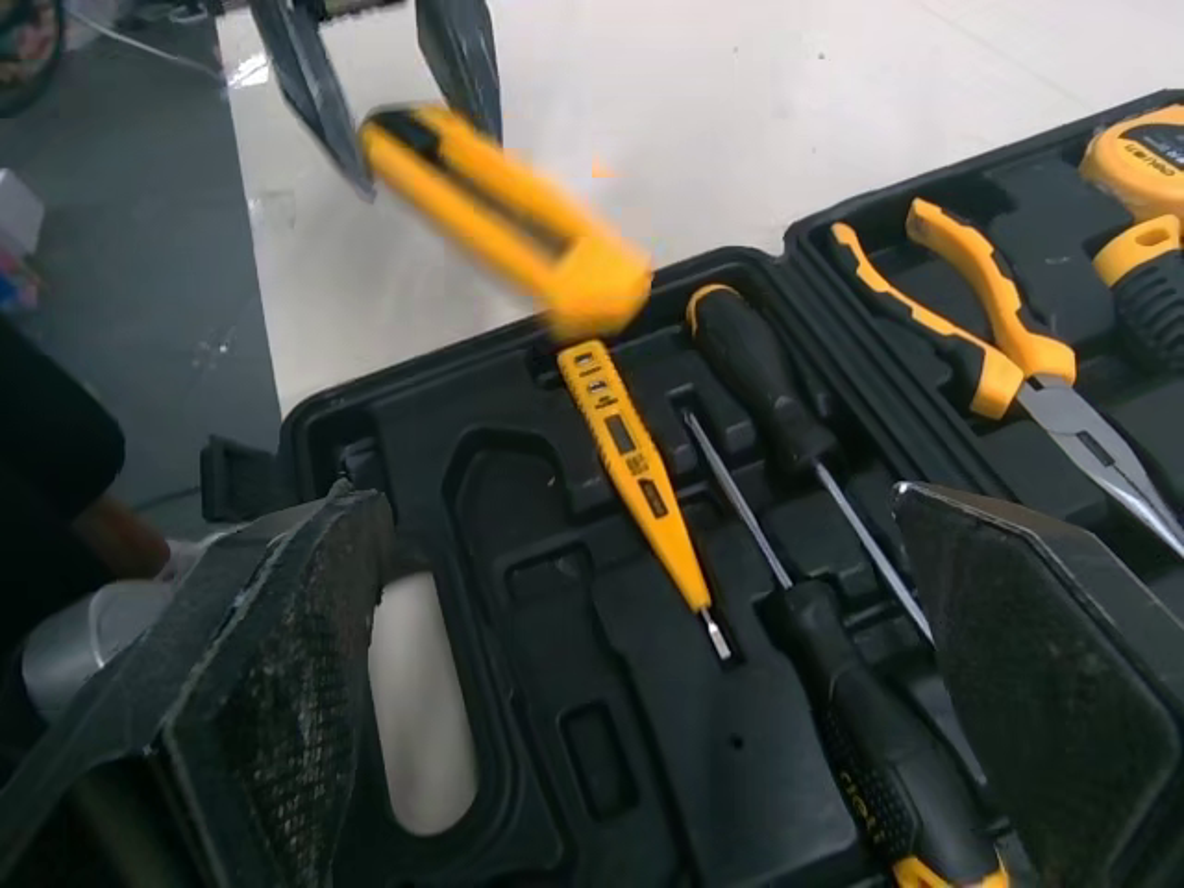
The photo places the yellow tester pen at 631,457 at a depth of 23.7 centimeters.
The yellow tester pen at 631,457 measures 1.4 centimeters across.
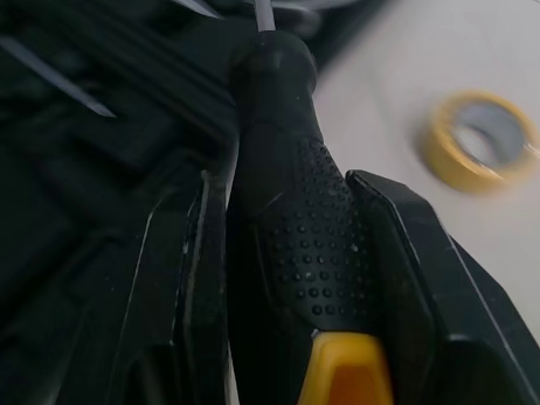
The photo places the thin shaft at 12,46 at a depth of 21.4 centimeters.
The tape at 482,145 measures 4.8 centimeters across.
